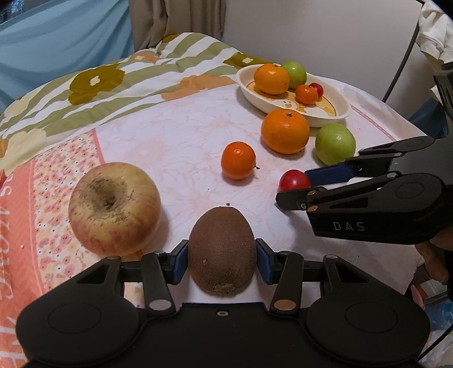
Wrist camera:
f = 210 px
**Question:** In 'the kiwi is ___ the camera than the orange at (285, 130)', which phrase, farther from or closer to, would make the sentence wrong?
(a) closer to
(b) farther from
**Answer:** b

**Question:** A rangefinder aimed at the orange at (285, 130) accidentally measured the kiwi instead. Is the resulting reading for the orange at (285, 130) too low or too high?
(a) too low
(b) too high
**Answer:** a

